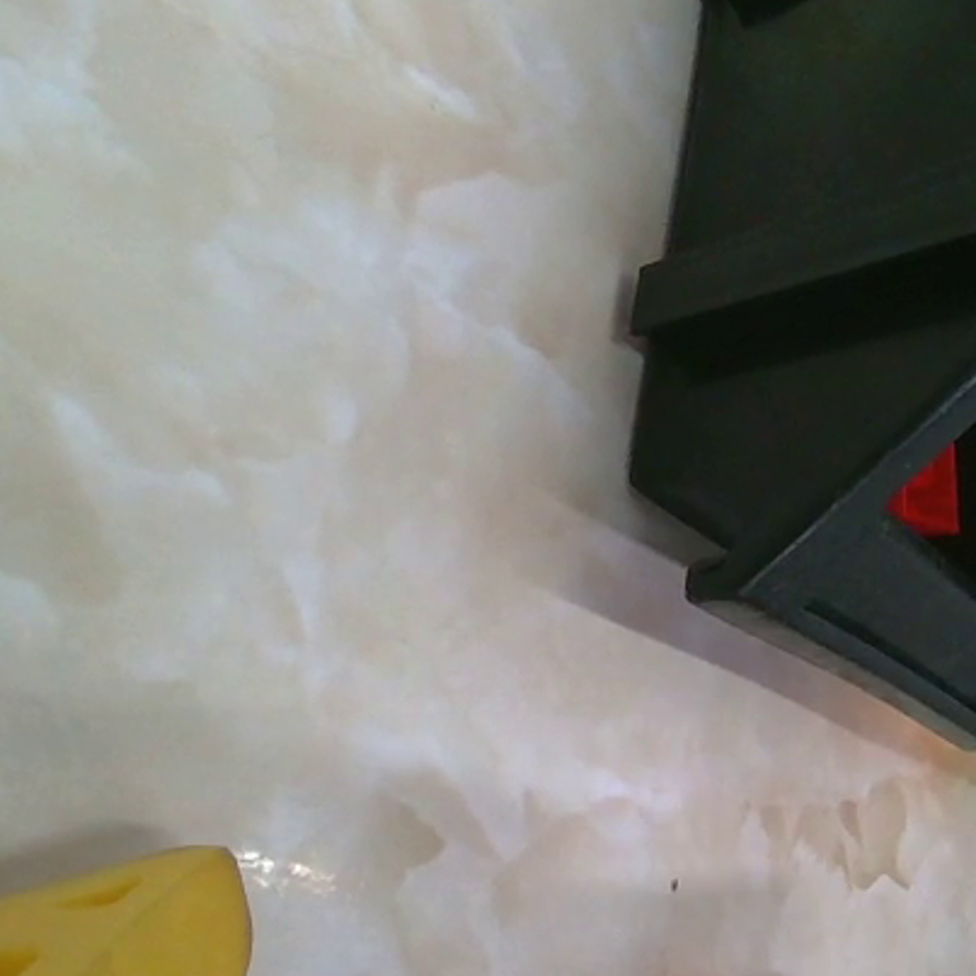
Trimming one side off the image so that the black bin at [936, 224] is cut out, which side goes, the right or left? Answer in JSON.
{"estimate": "right"}
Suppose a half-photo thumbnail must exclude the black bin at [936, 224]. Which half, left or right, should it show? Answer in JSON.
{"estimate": "left"}
